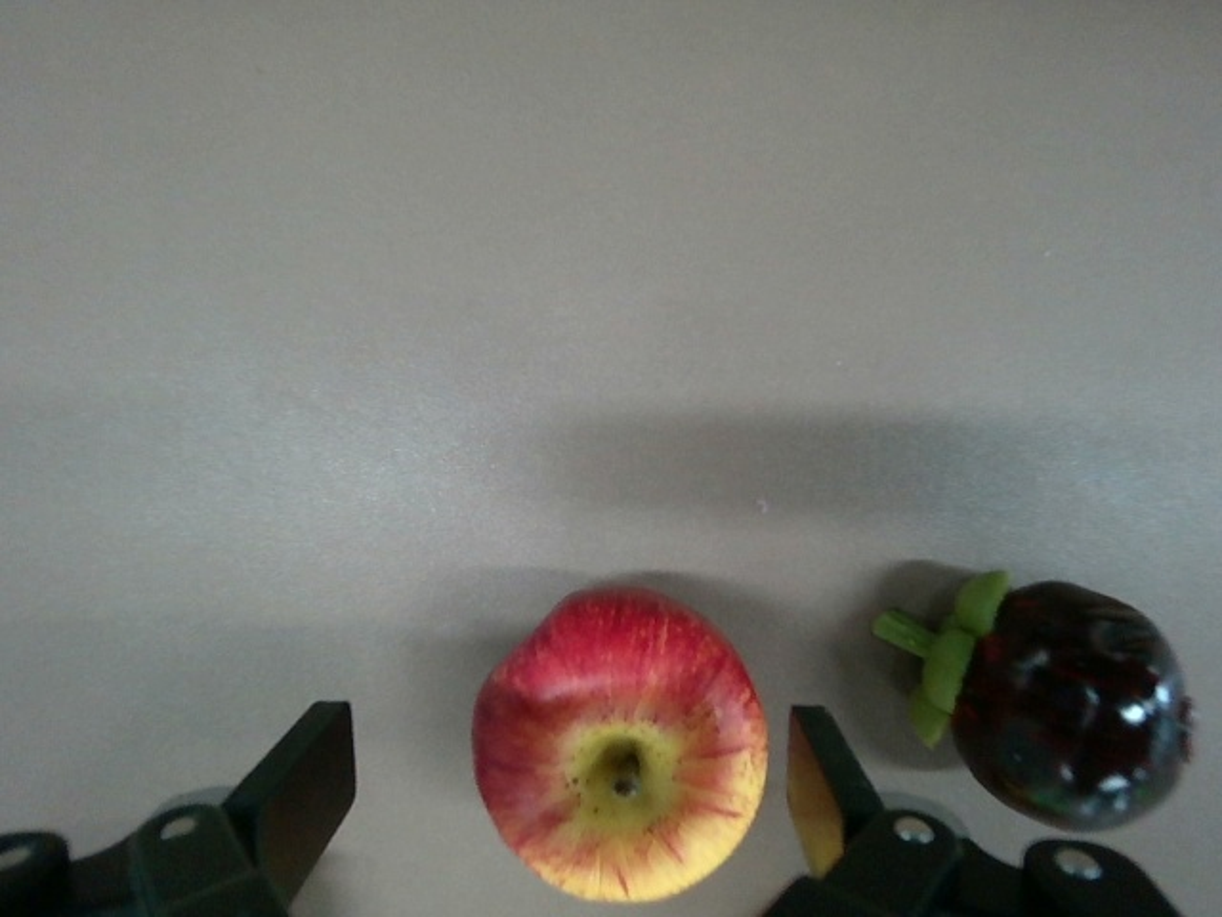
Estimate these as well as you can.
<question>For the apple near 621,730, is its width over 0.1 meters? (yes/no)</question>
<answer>no</answer>
